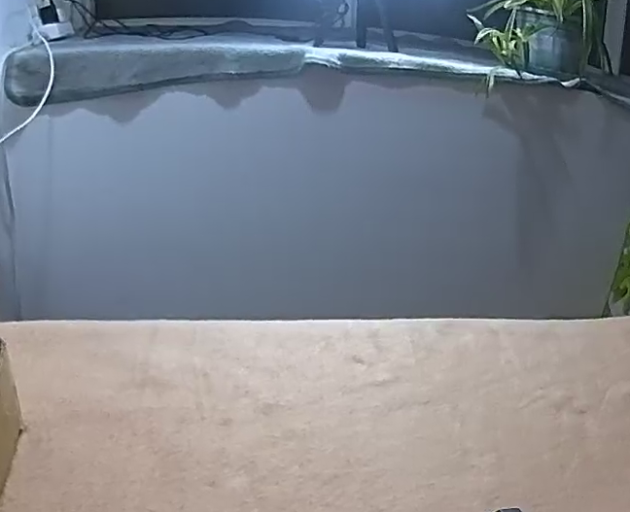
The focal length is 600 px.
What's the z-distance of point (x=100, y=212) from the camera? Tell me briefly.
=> The camera is separated from point (x=100, y=212) by 33.5 inches.
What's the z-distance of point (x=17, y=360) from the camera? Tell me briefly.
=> The camera is separated from point (x=17, y=360) by 16.1 inches.
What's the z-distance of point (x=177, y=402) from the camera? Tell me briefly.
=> The camera is separated from point (x=177, y=402) by 15.3 inches.
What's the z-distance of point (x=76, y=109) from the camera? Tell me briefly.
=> The camera is separated from point (x=76, y=109) by 31.0 inches.
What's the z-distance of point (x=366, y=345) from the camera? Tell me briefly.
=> The camera is separated from point (x=366, y=345) by 19.0 inches.
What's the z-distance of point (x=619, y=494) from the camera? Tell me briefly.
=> The camera is separated from point (x=619, y=494) by 13.5 inches.
